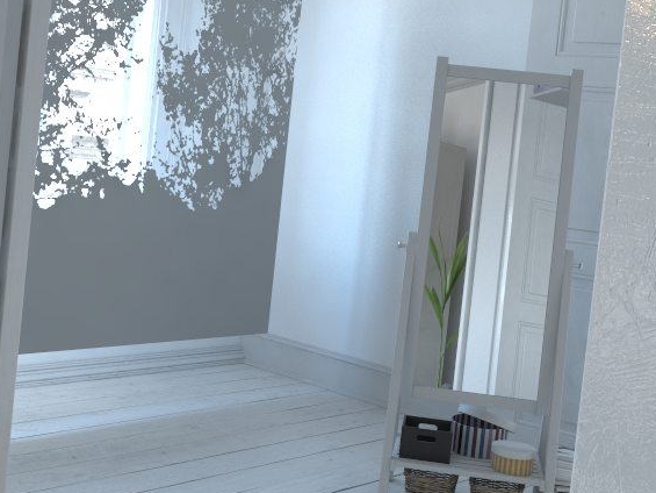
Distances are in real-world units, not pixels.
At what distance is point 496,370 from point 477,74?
98 cm

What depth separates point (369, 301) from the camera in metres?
4.85

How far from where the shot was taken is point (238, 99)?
4.47 metres

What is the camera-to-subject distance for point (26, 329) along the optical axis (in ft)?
12.7

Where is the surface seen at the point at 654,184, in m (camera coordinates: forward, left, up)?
(0.62, -0.20, 0.04)

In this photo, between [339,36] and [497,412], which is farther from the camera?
[339,36]

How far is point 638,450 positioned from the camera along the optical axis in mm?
630

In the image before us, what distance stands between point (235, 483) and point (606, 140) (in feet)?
6.08

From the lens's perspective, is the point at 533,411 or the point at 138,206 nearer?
the point at 533,411

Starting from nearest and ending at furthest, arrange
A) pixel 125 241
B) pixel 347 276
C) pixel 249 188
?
pixel 125 241
pixel 249 188
pixel 347 276

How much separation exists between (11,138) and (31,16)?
213 mm

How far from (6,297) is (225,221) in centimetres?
275

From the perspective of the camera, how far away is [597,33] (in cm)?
388

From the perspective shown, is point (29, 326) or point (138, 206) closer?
point (29, 326)

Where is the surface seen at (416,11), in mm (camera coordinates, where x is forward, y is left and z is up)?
(4661, -405, 1077)

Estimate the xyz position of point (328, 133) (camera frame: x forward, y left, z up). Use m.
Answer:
(5.03, 0.00, 0.56)

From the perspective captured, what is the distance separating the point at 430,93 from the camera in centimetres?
461

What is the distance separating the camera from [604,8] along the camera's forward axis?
387cm

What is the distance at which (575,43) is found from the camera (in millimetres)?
3942

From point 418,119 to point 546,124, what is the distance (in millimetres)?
1309

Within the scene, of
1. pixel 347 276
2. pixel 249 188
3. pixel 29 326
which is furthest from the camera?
pixel 347 276

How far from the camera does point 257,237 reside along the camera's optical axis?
184 inches

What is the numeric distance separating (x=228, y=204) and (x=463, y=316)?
4.84 feet
